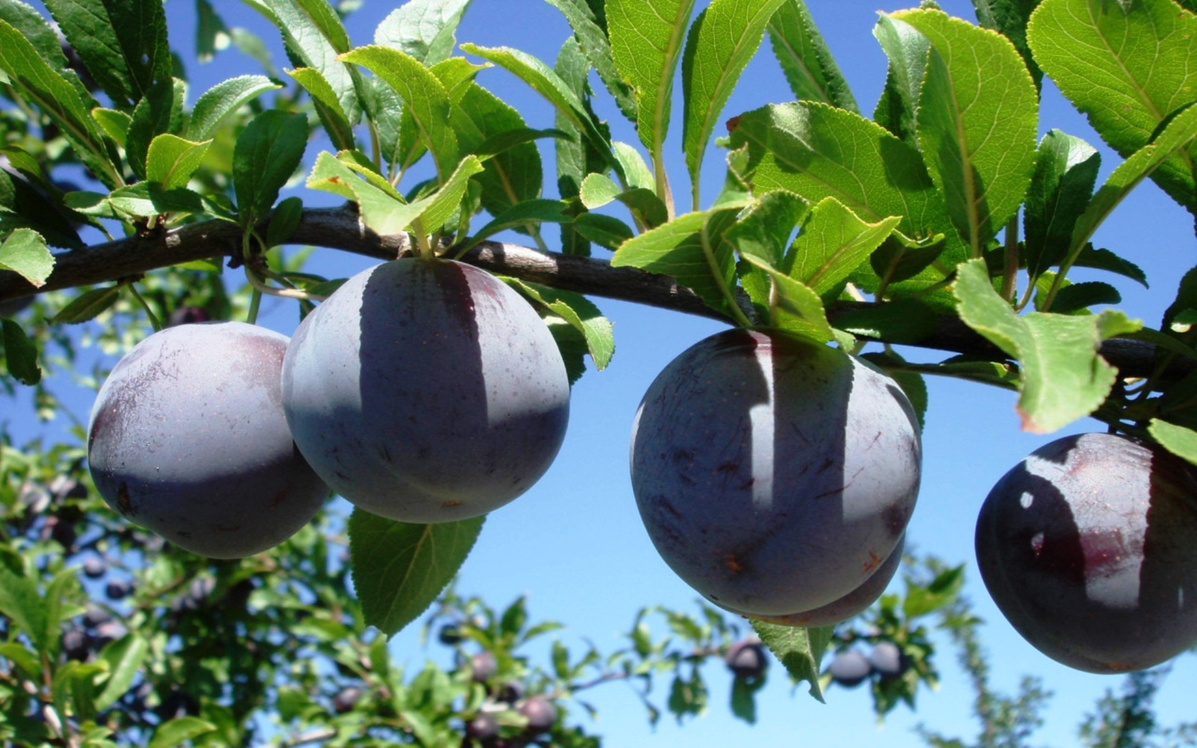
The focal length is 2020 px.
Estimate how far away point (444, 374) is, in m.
0.366
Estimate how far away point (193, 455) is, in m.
0.397
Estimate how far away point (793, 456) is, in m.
0.355
